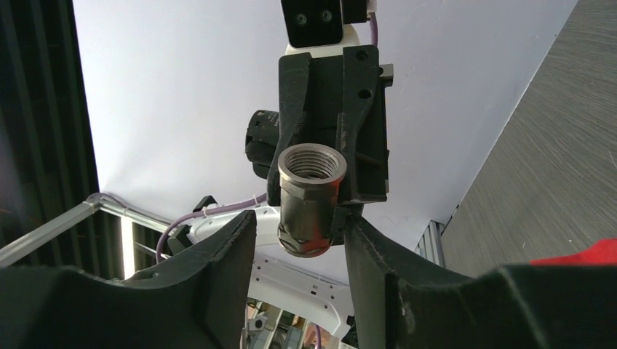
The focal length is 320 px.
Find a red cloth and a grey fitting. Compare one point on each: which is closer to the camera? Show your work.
Red cloth: pixel (598, 254), depth ≈ 24.6 cm
Grey fitting: pixel (311, 163), depth ≈ 12.5 cm
Depths: 12.5 < 24.6
Closer to the camera: grey fitting
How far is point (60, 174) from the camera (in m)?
2.079
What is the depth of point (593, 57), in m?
0.355
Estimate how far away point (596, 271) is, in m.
0.034
